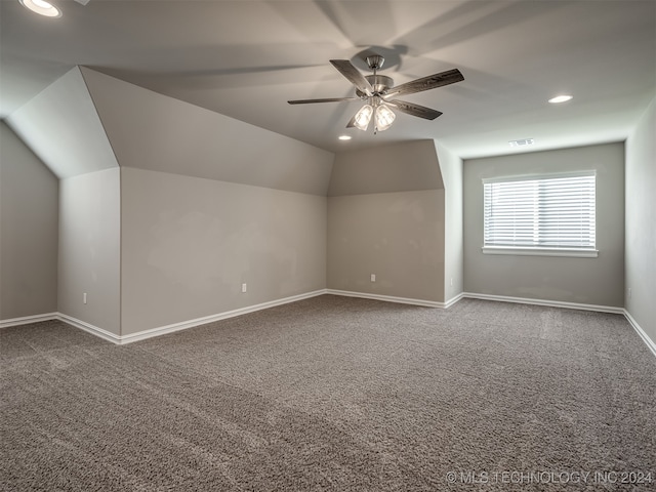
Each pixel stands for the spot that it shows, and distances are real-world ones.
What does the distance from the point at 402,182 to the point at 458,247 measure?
1.56 m

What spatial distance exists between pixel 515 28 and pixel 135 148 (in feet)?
11.6

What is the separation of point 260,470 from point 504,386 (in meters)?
1.95

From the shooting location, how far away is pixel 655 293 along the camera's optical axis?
138 inches

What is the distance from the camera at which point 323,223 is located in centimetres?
675

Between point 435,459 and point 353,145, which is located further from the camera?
point 353,145

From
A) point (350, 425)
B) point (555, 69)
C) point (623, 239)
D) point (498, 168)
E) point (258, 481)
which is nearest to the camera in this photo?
point (258, 481)

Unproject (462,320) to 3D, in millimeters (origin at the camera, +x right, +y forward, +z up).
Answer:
(1816, 4742, -1001)

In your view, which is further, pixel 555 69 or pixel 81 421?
pixel 555 69

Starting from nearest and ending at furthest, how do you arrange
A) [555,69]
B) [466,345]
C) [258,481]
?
[258,481]
[555,69]
[466,345]

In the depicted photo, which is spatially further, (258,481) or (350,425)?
(350,425)

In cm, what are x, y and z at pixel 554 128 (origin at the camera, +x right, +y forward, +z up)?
(286, 445, 148)

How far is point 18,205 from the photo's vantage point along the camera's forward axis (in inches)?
176

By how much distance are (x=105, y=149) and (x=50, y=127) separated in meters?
0.85

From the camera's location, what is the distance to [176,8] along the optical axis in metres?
2.10

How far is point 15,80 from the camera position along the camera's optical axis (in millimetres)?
3158

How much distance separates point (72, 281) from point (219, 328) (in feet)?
6.74

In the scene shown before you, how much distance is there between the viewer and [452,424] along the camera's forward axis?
85.8 inches

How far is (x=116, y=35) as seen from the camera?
2.39m

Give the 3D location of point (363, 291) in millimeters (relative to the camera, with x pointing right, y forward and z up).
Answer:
(641, 6383, -827)

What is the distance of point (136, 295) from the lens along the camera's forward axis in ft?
12.6

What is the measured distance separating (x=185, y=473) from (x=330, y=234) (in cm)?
527

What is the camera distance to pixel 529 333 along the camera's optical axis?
162 inches
